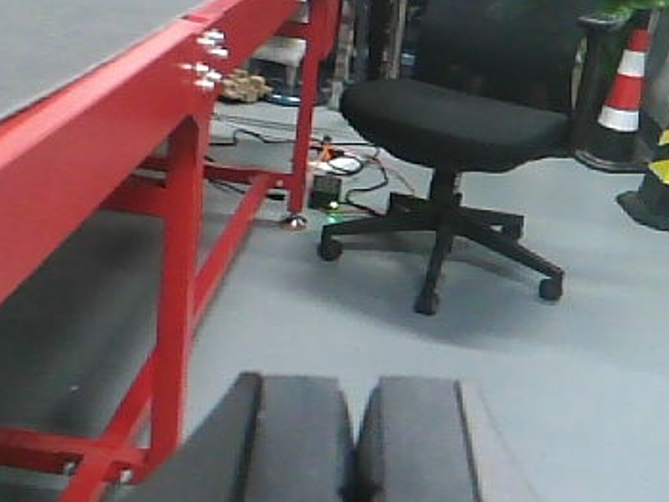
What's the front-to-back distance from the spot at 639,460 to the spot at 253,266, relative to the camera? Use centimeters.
About 61 centimetres.
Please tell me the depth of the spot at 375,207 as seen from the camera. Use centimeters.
About 280 centimetres.
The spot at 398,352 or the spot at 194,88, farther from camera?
The spot at 398,352.
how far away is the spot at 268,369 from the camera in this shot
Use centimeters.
About 190 centimetres.
